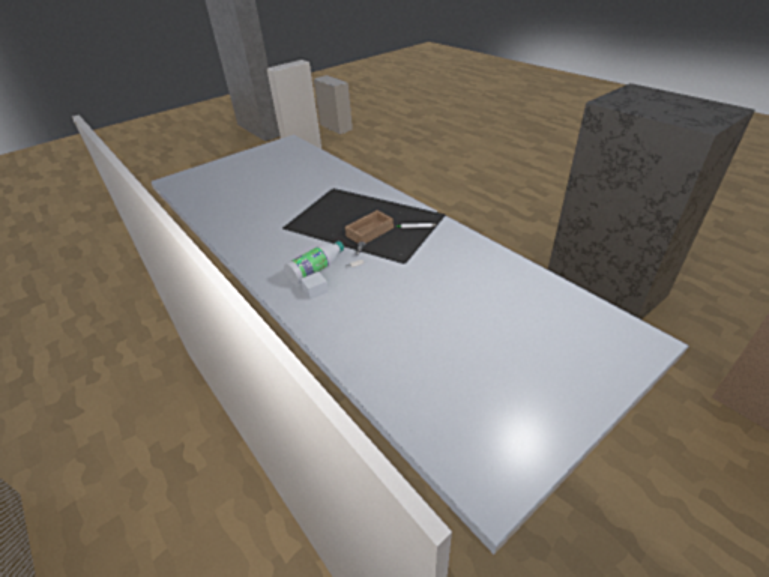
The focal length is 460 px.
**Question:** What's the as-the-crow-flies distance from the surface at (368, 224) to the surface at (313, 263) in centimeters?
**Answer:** 28

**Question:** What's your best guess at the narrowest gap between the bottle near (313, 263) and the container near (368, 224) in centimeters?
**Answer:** 7

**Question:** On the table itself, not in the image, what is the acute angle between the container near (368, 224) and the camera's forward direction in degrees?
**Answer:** 50

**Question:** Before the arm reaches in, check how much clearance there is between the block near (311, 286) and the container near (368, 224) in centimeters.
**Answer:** 19

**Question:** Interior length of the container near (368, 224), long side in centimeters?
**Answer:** 11

